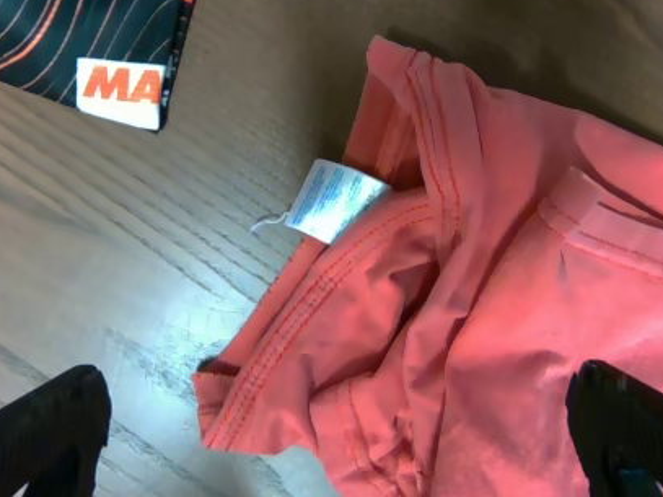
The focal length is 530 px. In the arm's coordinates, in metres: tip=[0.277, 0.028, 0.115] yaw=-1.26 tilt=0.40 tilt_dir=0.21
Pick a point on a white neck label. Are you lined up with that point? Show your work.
White neck label: at (336, 202)
Going straight down, the gripper lands at: (324, 270)
Gap right in the image ≈ 0.003 m
Gap up in the image ≈ 0.027 m
Image right, in the arm's axes = (cos(yaw), sin(yaw)) = (cos(-1.26), sin(-1.26)) = (0.306, -0.952)
Image up, in the arm's axes = (-sin(yaw), cos(yaw)) = (0.952, 0.306)
Move = gap right × image right + gap up × image up = 0.003 × (0.306, -0.952) + 0.027 × (0.952, 0.306) = (0.027, 0.005) m
Target = tip + move = (0.277, 0.028) + (0.027, 0.005) = (0.304, 0.033) m
Distance to move = √(0.027² + 0.005²) = 0.027 m
Lined up (within 0.02 m)? 0.027 ≥ 0.02, so no
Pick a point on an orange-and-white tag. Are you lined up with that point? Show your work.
Orange-and-white tag: at (124, 87)
Going straight down, the gripper lands at: (324, 270)
Gap right in the image ≈ -0.078 m
Gap up in the image ≈ 0.071 m
Image right, in the arm's axes = (cos(yaw), sin(yaw)) = (cos(-1.26), sin(-1.26)) = (0.306, -0.952)
Image up, in the arm's axes = (-sin(yaw), cos(yaw)) = (0.952, 0.306)
Move = gap right × image right + gap up × image up = -0.078 × (0.306, -0.952) + 0.071 × (0.952, 0.306) = (0.044, 0.096) m
Target = tip + move = (0.277, 0.028) + (0.044, 0.096) = (0.321, 0.124) m
Distance to move = √(0.044² + 0.096²) = 0.106 m
Lined up (within 0.02 m)? 0.106 ≥ 0.02, so no
